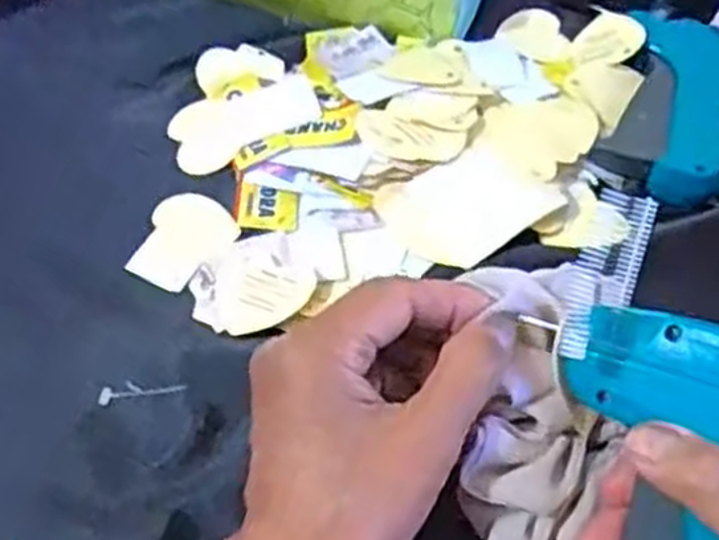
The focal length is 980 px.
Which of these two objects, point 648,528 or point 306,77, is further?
point 306,77

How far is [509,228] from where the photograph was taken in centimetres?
45.7

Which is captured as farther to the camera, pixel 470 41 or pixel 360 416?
pixel 470 41

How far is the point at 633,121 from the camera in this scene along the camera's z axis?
0.50 m

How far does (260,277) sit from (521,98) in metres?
0.18

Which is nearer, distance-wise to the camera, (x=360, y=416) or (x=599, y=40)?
(x=360, y=416)

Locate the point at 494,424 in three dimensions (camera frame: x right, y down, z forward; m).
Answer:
(0.047, 0.053, 0.343)

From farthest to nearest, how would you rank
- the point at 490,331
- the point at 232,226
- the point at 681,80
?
the point at 681,80
the point at 232,226
the point at 490,331

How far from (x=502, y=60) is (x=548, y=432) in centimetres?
25.3

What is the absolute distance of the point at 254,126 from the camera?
494 millimetres

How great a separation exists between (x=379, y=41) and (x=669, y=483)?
31.0 centimetres

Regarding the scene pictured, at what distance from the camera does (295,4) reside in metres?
0.54

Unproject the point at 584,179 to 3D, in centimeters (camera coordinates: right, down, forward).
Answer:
(11.2, -4.5, 48.8)

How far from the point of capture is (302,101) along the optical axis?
500 millimetres

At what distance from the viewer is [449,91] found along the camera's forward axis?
49.8 cm

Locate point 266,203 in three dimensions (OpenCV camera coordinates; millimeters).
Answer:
(-45, -32, 473)

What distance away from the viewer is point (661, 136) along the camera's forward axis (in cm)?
49.9

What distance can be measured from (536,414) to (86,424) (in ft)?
0.60

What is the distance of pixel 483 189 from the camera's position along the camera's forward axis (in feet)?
1.51

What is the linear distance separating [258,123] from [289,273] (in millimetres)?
96

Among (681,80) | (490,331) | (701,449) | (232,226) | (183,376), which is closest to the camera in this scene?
(701,449)

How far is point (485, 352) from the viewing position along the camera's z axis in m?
0.33

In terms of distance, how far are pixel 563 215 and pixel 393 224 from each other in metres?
0.08
